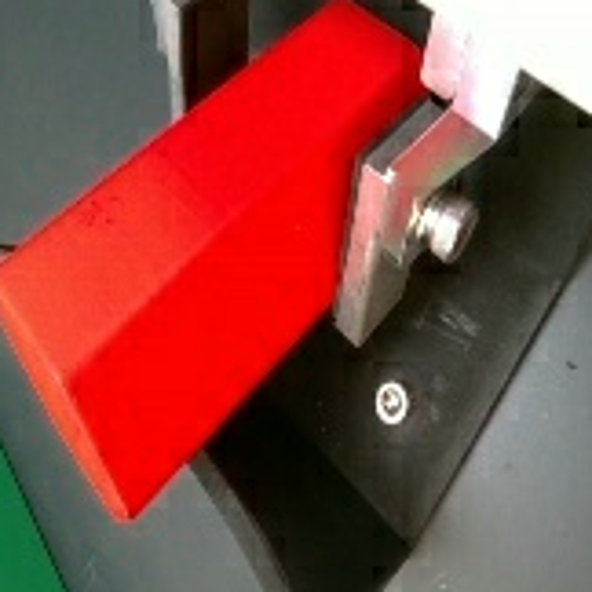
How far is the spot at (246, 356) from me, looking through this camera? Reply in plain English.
From where the picture was taken, the spot at (246, 356) is about 12.0 cm away.
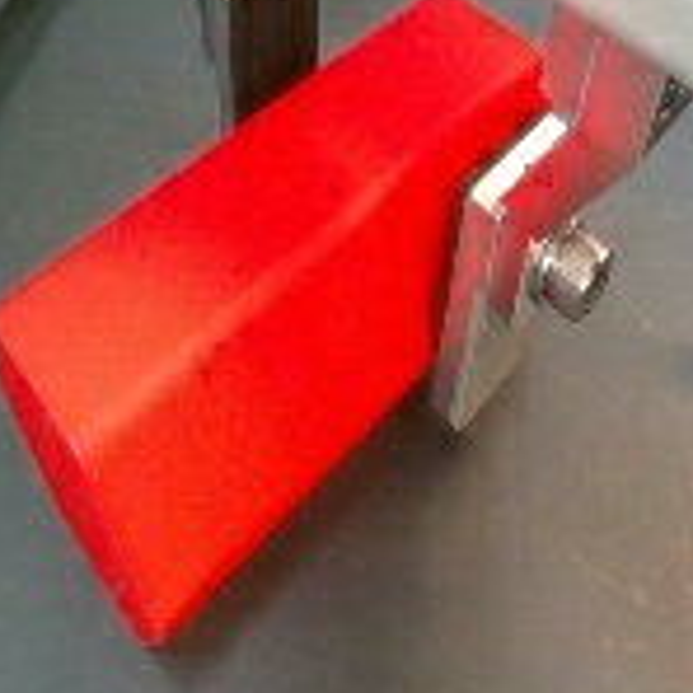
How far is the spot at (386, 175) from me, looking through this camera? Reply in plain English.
From where the picture was taken, the spot at (386, 175) is about 12.8 cm away.
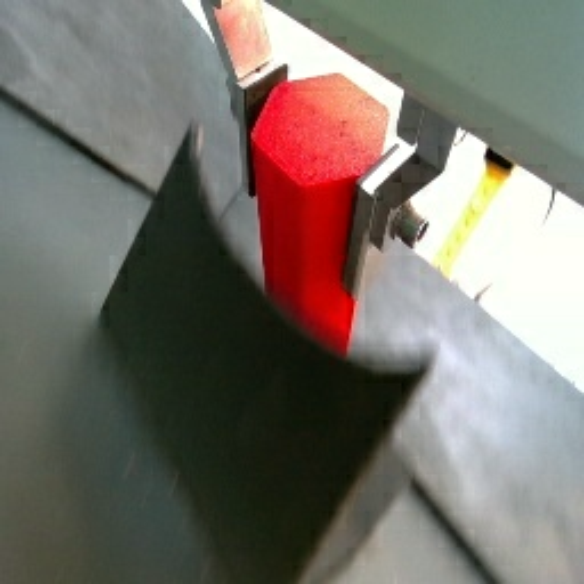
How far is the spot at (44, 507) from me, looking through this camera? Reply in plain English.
From where the picture was taken, the spot at (44, 507) is about 8.3 cm away.
